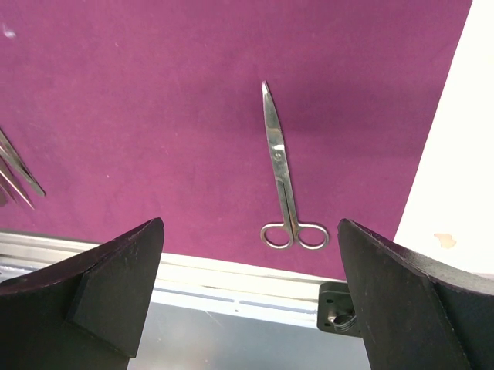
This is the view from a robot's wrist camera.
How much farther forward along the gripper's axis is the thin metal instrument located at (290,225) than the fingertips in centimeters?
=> 4.5
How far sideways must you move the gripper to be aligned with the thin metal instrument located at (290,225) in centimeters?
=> right 3.0
